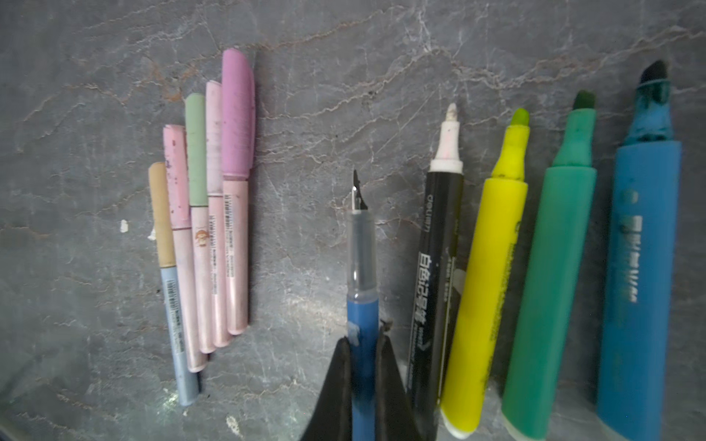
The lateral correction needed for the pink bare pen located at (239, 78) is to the left.
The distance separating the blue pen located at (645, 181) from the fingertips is 11.1 cm.
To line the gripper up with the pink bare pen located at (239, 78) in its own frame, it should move 5.9 cm left and 8.7 cm up.
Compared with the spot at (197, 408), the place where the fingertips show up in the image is higher.
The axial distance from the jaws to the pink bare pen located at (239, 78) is 7.7 cm.
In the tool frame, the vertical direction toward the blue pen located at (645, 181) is up.
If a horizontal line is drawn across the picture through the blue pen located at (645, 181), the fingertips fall below it.
